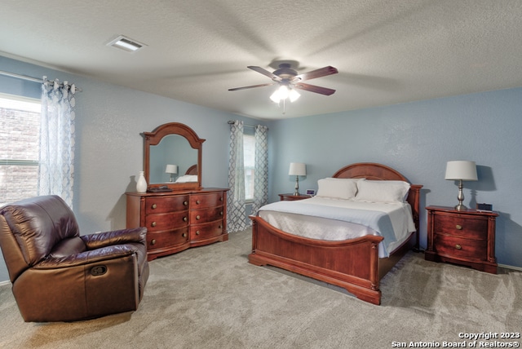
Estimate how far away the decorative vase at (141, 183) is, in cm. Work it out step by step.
Opposite edges: (141, 170), (141, 193)
Actual size ~ 31.8 cm
Size in pixels = 193 - 170 = 23 px
Focal length ~ 260 px
Depth = focal length * actual size / size in pixels = 260 * 31.8 / 23 = 359.5 cm
